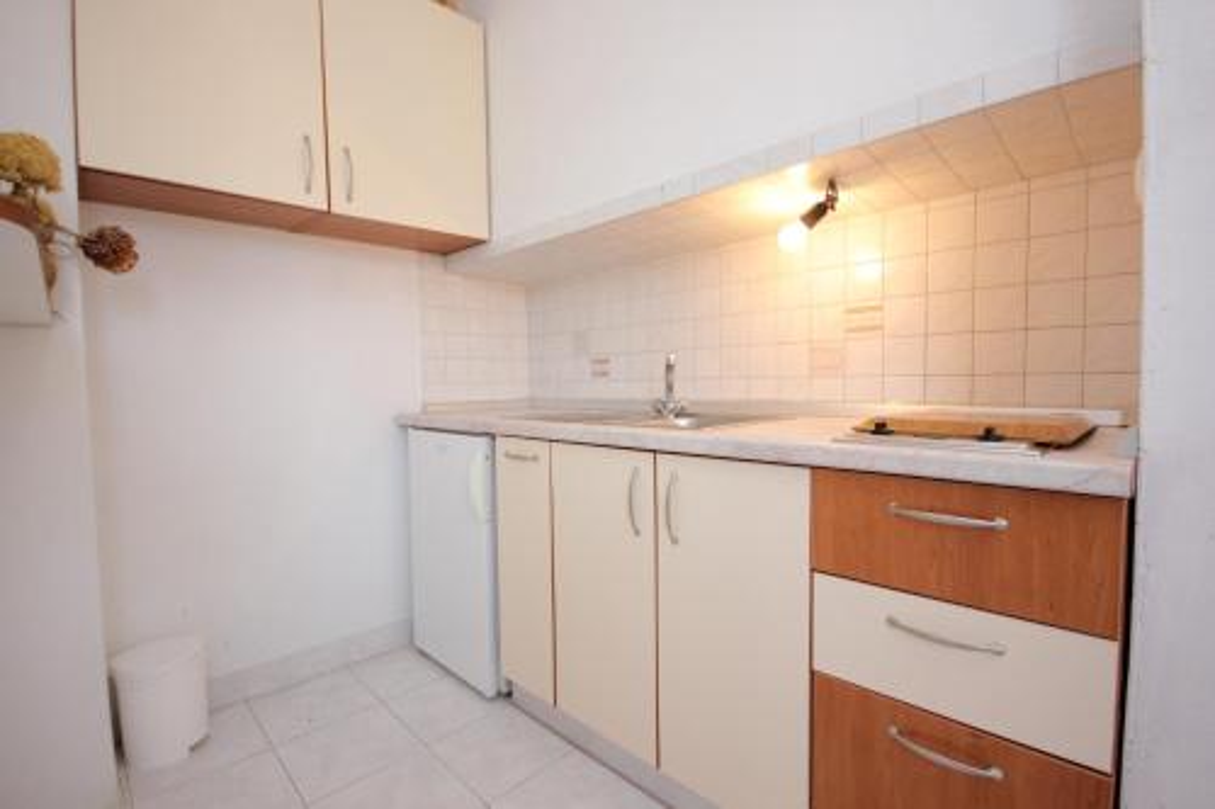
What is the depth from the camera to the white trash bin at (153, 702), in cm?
145.1
